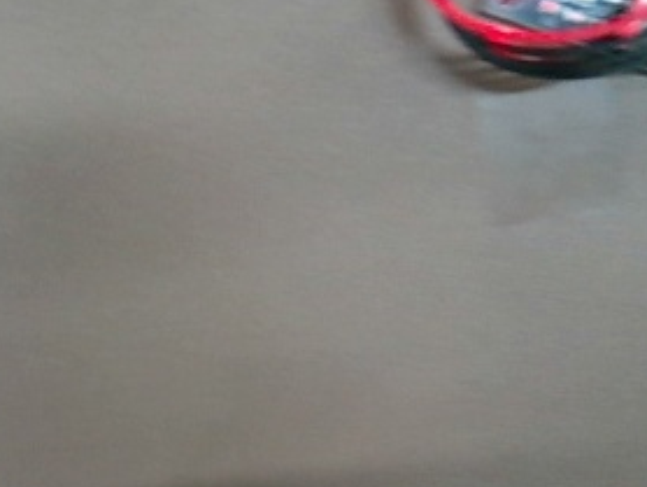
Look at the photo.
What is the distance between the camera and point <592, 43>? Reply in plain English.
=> Seen from the camera, point <592, 43> lies at a depth of 16.2 centimeters.
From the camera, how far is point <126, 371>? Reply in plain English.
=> Looking through the camera, point <126, 371> is about 17.1 centimeters away.
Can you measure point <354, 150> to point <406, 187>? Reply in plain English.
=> Point <354, 150> and point <406, 187> sit about 1.2 centimeters from each other.
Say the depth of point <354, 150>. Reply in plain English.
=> The camera sees point <354, 150> at a depth of 16.9 centimeters.
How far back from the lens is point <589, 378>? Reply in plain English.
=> The z-distance from the camera to point <589, 378> is 18.2 centimeters.
